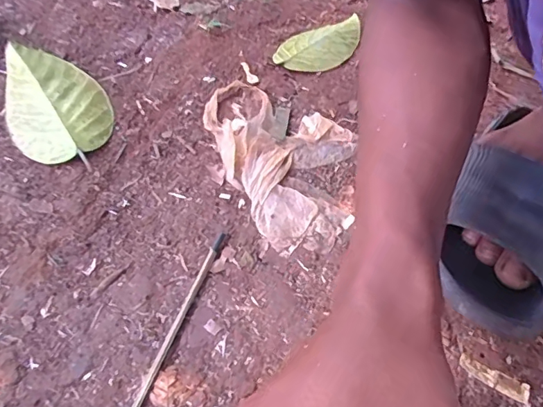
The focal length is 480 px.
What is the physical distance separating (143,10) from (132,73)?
0.490 ft

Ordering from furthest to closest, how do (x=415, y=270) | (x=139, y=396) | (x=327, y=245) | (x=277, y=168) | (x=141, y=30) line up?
(x=141, y=30) → (x=277, y=168) → (x=327, y=245) → (x=139, y=396) → (x=415, y=270)

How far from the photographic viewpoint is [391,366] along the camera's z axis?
0.594 feet

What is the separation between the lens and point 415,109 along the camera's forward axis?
26.8cm

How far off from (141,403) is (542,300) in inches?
12.15

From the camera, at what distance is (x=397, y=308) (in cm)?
20.0

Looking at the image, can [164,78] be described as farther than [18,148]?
Yes

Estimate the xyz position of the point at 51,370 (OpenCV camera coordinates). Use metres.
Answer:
(-0.176, 0.134, 0.390)

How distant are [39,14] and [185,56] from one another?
253mm

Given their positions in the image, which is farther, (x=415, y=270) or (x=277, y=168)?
(x=277, y=168)

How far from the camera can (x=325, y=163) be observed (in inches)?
18.78

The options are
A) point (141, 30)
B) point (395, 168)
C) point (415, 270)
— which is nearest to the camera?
point (415, 270)

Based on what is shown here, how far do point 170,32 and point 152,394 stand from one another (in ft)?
1.473

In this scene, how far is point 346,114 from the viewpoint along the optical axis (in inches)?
20.50

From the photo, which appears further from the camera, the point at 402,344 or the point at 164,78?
the point at 164,78

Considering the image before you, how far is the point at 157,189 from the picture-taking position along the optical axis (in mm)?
476

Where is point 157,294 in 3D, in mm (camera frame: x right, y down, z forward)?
(-98, 78, 417)

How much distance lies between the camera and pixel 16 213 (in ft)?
1.530

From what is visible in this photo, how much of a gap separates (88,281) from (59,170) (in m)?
0.134

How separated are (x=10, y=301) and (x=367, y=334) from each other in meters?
0.354

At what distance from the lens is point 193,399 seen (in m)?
0.373

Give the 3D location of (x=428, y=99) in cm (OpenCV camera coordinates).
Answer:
(8.9, -5.9, 27.1)

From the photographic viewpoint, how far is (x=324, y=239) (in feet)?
1.400
